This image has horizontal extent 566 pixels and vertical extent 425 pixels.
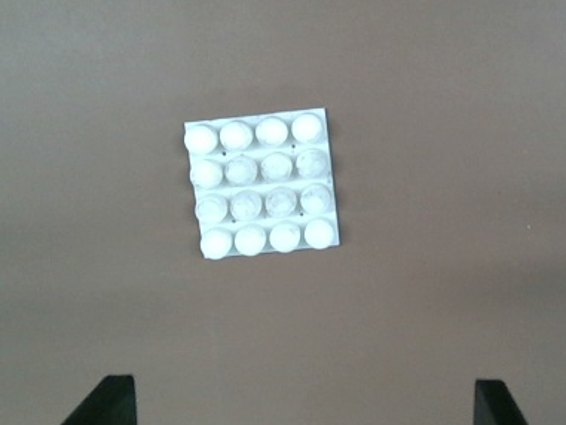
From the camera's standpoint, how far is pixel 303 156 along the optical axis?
51.3cm

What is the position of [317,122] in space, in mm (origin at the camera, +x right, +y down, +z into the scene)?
(31, -79, 505)

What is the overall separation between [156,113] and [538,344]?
0.421m

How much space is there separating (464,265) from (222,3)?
1.064ft

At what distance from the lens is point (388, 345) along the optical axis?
0.555 metres

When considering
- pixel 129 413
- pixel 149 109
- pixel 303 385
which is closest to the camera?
pixel 129 413

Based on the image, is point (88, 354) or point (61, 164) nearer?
point (61, 164)

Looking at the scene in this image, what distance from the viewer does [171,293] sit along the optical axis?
571 mm

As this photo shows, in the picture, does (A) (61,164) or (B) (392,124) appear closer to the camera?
(B) (392,124)

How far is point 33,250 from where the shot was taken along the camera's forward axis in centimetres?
57.8

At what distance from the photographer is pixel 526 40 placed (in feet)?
1.566

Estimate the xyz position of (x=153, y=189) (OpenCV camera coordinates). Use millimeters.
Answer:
(-119, -22, 551)

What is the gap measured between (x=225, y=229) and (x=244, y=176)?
0.057m

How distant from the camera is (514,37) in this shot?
0.478 metres

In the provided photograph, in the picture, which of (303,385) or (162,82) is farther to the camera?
(303,385)

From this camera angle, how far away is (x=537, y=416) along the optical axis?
552 mm

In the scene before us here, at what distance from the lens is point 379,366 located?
1.840 feet

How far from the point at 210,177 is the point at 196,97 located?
74 mm

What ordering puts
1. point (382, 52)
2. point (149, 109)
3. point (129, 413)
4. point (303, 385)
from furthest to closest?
1. point (303, 385)
2. point (149, 109)
3. point (382, 52)
4. point (129, 413)

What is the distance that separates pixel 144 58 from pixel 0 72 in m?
0.133

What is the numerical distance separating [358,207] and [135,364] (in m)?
0.270

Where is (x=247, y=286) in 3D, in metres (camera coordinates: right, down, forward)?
(-0.033, 0.070, 0.561)

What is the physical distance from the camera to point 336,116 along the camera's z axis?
0.515 m
